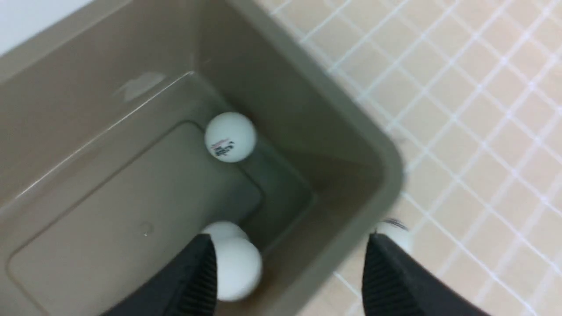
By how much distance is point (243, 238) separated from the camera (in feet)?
0.992

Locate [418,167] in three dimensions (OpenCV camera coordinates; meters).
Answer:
(0.130, 0.005, 0.381)

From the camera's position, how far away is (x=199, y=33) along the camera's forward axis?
324mm

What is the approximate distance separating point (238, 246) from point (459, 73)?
30.1cm

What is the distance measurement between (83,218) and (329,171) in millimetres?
200

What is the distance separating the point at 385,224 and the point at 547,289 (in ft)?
0.600

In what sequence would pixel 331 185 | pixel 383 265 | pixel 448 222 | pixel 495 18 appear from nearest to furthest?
pixel 383 265 < pixel 331 185 < pixel 448 222 < pixel 495 18

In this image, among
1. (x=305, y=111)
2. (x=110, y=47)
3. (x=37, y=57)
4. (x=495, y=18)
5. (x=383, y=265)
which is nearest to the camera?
(x=383, y=265)

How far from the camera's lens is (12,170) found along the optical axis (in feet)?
0.903

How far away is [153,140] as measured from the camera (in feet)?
1.119

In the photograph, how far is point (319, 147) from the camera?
318 millimetres

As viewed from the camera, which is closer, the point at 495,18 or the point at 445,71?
the point at 445,71

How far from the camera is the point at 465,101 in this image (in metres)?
0.413

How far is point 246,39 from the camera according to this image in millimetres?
300

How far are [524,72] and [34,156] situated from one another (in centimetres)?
47.8

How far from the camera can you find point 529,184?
0.397m

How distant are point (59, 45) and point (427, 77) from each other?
33.4cm

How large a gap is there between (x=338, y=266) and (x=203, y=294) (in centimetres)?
16.4

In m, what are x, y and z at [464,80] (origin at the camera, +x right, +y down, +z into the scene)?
(0.192, -0.087, 0.421)

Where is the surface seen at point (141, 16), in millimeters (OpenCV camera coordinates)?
(-96, -100, 271)

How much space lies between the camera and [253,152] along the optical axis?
35.6 cm

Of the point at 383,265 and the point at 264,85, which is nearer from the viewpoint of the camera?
the point at 383,265
